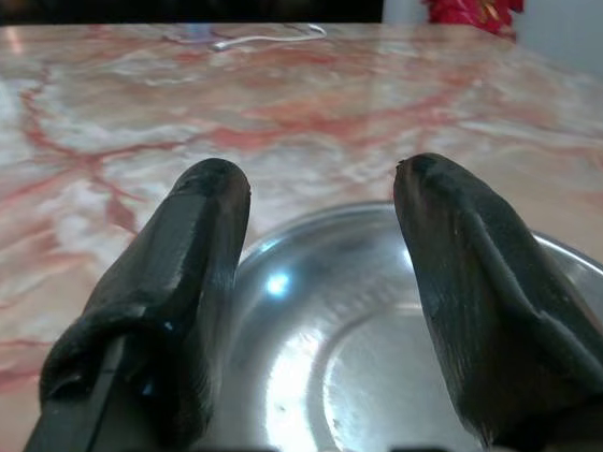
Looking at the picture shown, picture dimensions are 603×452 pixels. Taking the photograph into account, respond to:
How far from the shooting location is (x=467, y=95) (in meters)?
0.504

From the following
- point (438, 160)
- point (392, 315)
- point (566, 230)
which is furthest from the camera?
point (566, 230)

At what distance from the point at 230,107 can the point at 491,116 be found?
0.885 feet

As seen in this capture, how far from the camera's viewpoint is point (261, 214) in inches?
11.10

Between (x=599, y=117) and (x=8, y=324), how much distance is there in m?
0.536

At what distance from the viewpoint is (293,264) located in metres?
0.212

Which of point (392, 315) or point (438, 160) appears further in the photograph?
point (392, 315)

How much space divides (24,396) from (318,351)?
0.391 ft

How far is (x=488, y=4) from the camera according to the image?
95.9cm

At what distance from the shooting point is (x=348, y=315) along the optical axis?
201 mm

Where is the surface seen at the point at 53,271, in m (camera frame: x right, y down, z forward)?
(-0.133, 0.024, 0.236)

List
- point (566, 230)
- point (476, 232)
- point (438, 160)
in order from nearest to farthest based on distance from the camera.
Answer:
1. point (476, 232)
2. point (438, 160)
3. point (566, 230)

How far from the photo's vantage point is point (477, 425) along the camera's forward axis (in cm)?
7.0

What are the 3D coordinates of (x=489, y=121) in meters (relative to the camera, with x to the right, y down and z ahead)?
(0.189, -0.105, 0.432)

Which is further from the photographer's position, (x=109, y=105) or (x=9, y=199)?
(x=109, y=105)

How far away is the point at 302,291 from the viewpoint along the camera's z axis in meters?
0.205

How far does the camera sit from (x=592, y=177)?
338 mm

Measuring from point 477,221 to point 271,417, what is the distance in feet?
0.426

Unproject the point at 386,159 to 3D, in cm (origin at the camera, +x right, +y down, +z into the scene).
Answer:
(7.0, -5.5, 35.7)

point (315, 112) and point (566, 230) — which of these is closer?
point (566, 230)

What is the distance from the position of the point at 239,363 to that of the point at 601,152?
37.1 centimetres

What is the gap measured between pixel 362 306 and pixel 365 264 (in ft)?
0.076

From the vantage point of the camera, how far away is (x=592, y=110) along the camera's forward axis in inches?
18.56
